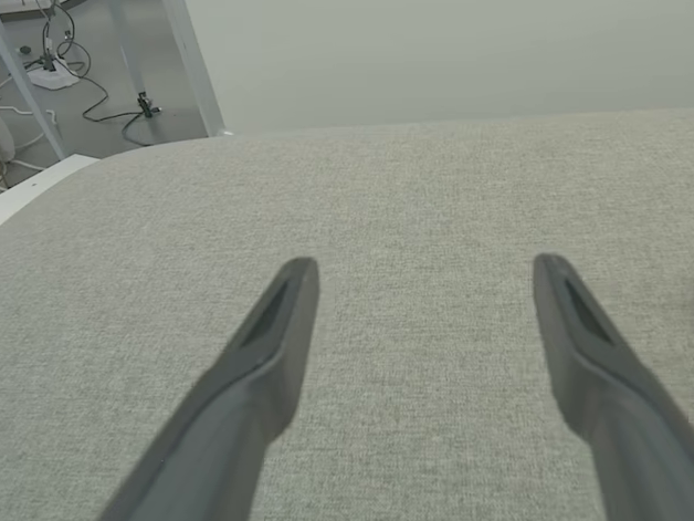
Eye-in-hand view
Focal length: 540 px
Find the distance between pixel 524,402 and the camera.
0.194 m

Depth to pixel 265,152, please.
0.395 m

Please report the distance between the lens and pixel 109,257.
0.319 m

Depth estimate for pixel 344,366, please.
0.223 m

